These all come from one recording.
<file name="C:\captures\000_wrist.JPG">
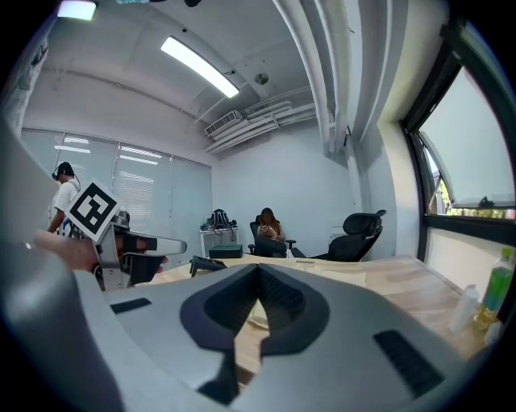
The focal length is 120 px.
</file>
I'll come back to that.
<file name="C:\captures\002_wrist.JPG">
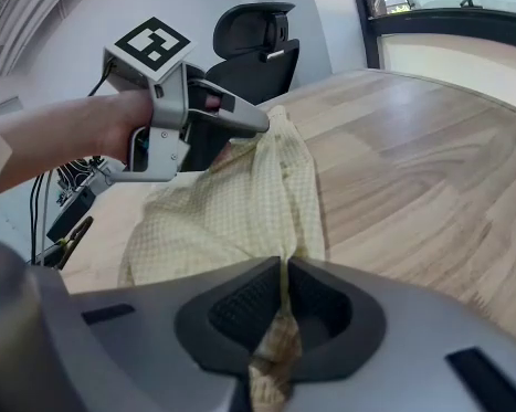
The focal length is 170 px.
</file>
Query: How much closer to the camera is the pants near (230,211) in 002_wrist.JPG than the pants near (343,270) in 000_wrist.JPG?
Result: 0.33 meters
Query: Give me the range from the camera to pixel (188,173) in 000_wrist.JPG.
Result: 2.41 meters
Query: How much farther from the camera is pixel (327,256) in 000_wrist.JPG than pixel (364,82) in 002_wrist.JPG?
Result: 0.42 meters
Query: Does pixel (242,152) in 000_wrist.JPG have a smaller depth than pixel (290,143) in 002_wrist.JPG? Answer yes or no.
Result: No
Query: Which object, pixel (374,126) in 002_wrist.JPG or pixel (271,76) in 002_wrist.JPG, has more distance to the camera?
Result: Pixel (271,76) in 002_wrist.JPG
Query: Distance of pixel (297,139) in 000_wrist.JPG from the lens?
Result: 2.11 meters
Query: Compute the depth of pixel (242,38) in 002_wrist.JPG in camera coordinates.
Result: 0.35 meters
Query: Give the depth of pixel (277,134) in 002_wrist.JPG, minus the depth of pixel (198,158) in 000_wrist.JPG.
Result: -2.42 meters
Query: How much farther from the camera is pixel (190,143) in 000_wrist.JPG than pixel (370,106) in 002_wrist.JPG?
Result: 2.25 meters
